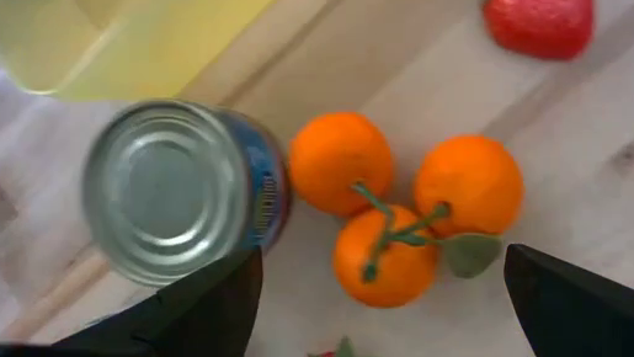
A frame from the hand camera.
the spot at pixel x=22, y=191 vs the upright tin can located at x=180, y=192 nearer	the upright tin can located at x=180, y=192
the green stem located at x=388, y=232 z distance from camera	14.4 cm
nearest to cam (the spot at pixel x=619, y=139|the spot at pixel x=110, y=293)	the spot at pixel x=619, y=139
